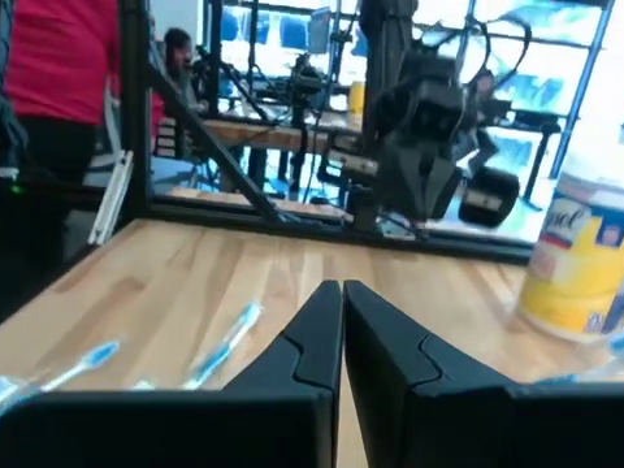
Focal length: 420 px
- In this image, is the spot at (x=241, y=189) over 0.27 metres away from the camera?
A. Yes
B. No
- A.
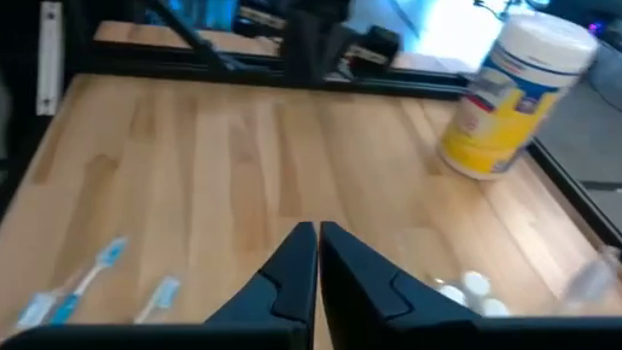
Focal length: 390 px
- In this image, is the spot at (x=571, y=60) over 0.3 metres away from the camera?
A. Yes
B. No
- A.
